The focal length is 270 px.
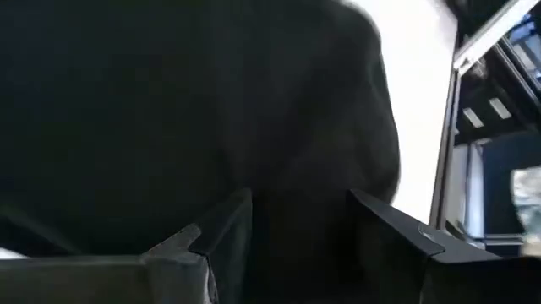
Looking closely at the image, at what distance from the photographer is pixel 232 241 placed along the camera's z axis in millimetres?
76

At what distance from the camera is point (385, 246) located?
7.5 centimetres

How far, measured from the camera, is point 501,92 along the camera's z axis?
469mm

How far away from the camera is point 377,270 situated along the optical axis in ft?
0.261

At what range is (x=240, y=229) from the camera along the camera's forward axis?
0.084 metres

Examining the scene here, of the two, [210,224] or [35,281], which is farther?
[210,224]

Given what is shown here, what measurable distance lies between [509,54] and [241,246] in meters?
0.556

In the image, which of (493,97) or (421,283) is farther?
(493,97)

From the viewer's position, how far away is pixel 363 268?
8.9 cm

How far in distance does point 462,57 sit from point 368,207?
0.403 m

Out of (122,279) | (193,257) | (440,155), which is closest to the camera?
(122,279)

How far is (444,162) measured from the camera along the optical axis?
279 millimetres

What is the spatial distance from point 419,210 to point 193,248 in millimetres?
230

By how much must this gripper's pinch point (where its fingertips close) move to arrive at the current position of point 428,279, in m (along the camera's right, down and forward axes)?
(0.023, 0.007, -0.052)

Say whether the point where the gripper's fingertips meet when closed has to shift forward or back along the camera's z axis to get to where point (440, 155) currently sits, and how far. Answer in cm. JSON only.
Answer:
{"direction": "forward", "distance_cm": 17.3}

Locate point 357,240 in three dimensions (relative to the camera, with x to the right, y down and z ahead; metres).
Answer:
(0.029, 0.029, 0.093)

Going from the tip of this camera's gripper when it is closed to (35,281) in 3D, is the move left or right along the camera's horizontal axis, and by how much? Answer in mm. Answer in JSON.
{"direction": "left", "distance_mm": 42}

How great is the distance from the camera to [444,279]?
53mm

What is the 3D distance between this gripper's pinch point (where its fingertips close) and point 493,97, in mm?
548

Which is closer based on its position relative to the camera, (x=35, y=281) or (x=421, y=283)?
(x=35, y=281)

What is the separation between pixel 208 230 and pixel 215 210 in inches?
0.55

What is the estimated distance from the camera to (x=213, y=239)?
65 mm

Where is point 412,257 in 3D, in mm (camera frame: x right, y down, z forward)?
(32, 24, 63)

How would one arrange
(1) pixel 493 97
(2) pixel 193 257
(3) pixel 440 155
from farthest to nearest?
(1) pixel 493 97 > (3) pixel 440 155 > (2) pixel 193 257

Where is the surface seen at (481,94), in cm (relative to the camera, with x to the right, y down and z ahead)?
(37.3, -10.8, 48.4)
